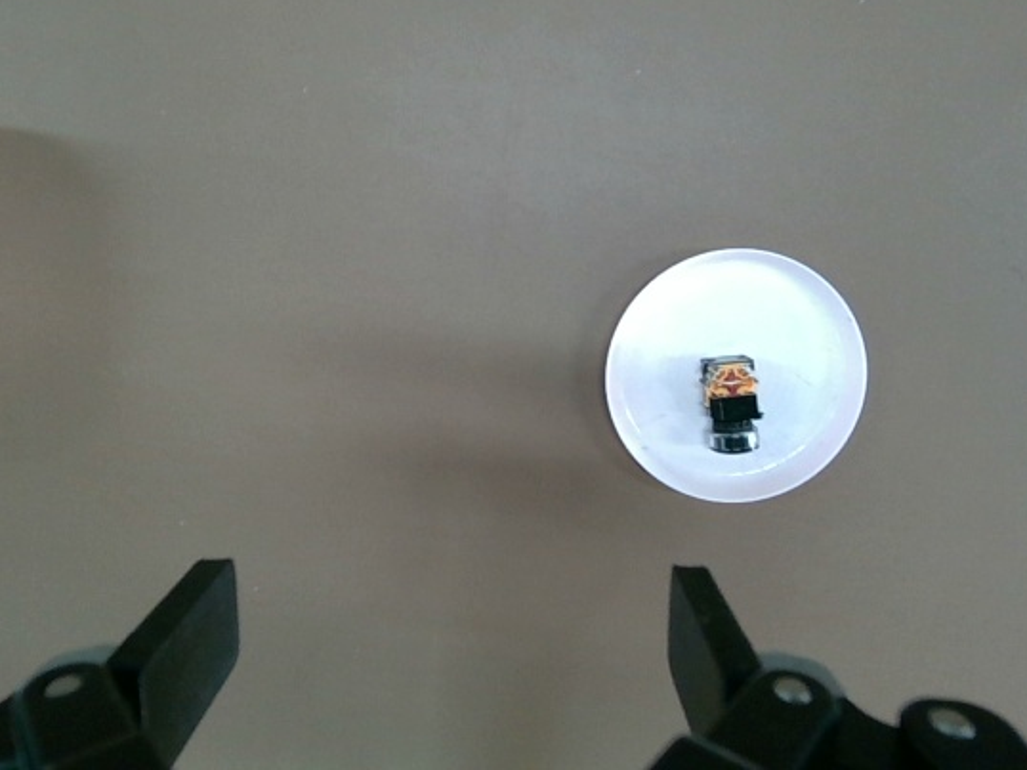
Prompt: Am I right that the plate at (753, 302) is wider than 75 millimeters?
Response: yes

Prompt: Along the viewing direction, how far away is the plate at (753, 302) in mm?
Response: Depth: 531 millimeters.

